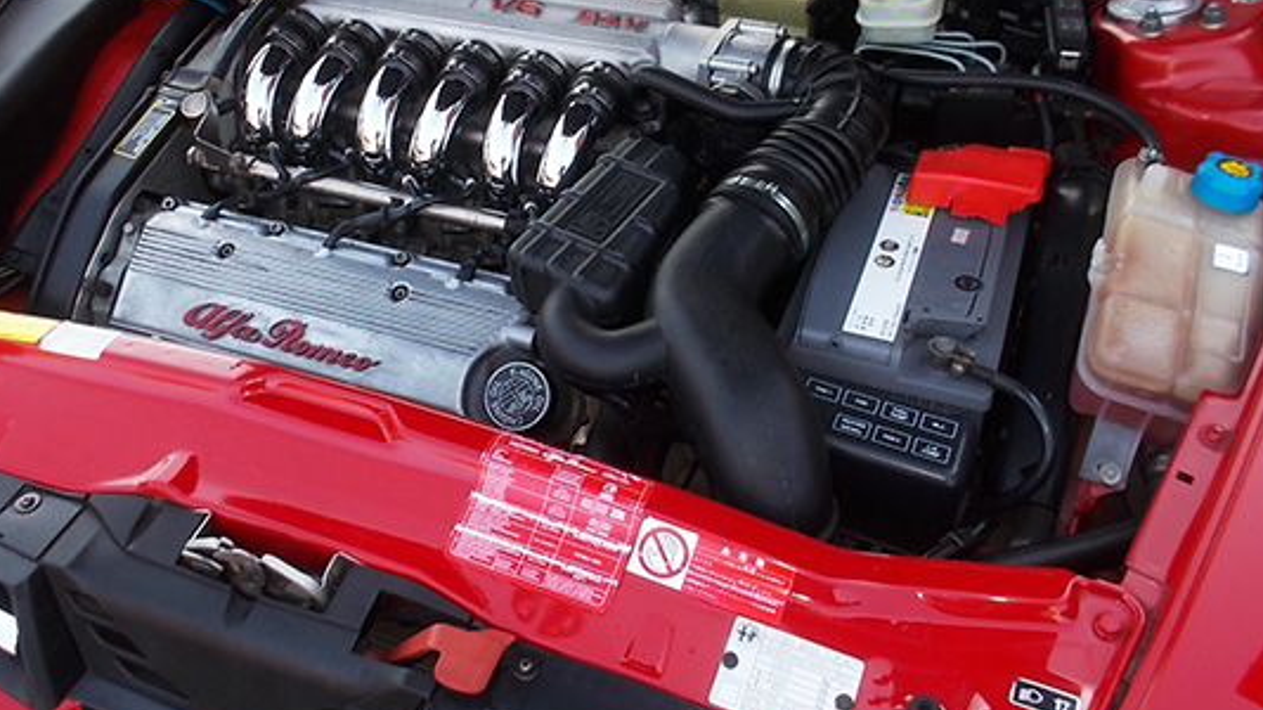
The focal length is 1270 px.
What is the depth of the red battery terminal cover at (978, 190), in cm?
116.7
